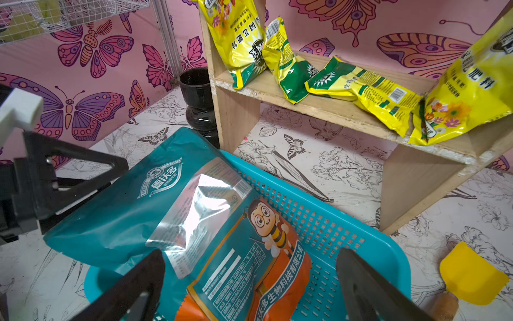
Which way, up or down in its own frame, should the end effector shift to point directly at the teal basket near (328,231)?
It's down.
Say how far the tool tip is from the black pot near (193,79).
Looks like 421mm.
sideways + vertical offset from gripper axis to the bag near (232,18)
Shift 30mm to the left and 139mm up.
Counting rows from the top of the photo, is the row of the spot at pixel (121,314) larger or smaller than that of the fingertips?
The row number is larger for the spot at pixel (121,314).
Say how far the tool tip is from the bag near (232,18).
Looks like 288mm.
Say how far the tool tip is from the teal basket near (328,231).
Looks like 236mm.
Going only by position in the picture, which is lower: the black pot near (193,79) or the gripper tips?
In the picture, the gripper tips appear lower than the black pot near (193,79).
